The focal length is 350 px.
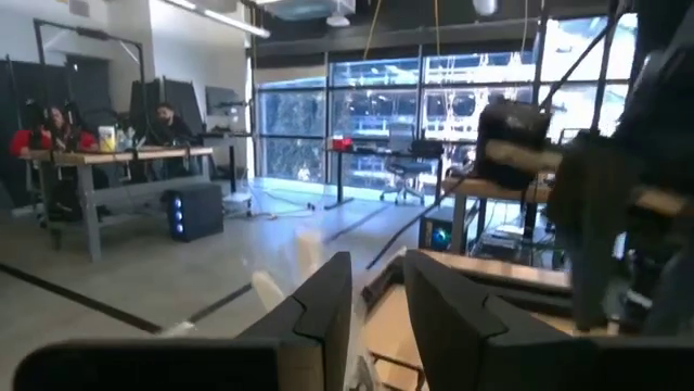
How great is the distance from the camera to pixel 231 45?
480.4 centimetres

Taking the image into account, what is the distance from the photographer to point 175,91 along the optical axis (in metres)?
3.410

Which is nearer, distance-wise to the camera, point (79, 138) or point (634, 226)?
point (634, 226)

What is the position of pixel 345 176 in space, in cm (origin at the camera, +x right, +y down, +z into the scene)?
(-5.1, -29.1, 458.3)

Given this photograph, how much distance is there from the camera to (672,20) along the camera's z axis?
0.181m

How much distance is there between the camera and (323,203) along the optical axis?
449.1 centimetres

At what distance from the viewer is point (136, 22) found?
3898 mm

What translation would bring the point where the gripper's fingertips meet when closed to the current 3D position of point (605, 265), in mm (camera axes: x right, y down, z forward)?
(95, 8, 33)

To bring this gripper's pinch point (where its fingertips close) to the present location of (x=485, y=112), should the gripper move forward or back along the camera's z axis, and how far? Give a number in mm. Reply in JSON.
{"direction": "forward", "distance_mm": 83}

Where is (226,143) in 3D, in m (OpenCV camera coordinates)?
(-1.432, -0.639, 4.078)

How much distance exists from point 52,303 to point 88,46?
285.1 centimetres

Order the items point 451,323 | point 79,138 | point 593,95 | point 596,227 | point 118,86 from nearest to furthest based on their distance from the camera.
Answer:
point 451,323 < point 596,227 < point 79,138 < point 593,95 < point 118,86

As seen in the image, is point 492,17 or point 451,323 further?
point 492,17

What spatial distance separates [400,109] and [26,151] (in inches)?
148.33

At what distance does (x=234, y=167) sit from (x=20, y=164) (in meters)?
2.046

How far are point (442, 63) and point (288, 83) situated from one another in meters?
2.156

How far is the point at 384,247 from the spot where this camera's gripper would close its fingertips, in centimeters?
298.9

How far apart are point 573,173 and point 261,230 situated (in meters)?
3.501

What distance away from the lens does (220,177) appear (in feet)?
13.918

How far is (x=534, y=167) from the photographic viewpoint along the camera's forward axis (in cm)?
19.5

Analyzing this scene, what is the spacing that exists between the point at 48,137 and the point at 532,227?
4.003 meters

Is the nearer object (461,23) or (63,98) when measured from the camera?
(63,98)

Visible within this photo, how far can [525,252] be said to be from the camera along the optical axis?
7.866 feet

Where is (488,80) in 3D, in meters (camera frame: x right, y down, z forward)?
(1.556, -1.317, 3.905)

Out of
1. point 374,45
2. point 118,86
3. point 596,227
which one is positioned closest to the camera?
point 596,227

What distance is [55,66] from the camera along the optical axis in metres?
3.430

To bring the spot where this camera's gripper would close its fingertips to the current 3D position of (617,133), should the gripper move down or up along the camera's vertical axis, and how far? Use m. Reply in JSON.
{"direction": "up", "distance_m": 0.052}
